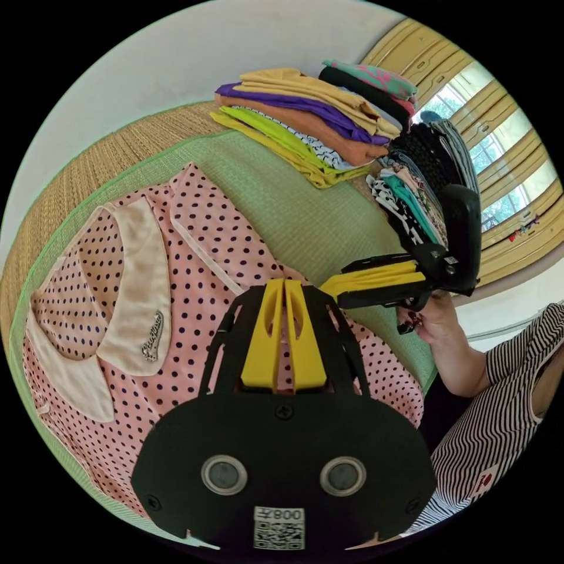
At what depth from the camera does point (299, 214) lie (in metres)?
0.245

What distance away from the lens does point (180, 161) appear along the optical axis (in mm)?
196

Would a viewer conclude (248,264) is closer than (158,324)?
No

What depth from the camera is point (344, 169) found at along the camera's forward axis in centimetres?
28.7

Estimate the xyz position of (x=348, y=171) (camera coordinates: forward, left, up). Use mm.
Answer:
(325, -154, 280)

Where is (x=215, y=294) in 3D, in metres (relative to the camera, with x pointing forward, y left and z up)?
(0.168, 0.074, -0.008)

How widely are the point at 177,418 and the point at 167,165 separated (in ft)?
1.076

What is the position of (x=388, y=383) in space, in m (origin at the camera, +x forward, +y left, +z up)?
(0.203, -0.163, -0.152)

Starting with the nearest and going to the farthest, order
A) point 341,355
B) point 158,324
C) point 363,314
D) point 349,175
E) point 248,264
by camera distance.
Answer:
1. point 341,355
2. point 158,324
3. point 248,264
4. point 363,314
5. point 349,175

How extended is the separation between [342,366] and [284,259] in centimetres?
16.7

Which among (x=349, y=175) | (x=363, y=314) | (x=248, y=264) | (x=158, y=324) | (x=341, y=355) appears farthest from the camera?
(x=349, y=175)

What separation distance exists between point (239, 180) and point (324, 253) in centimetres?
17.8

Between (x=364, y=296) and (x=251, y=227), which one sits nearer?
(x=364, y=296)

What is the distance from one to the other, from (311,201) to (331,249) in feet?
0.315

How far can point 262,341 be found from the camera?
77mm

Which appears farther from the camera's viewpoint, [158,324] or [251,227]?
[251,227]

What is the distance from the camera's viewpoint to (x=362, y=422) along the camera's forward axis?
42mm

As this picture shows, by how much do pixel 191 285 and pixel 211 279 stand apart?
2.4 cm

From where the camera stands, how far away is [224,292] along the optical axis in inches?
6.76

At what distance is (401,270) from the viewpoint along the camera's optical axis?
0.483 feet

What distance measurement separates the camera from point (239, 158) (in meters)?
0.240

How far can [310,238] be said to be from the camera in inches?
9.42

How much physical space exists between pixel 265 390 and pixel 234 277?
138mm
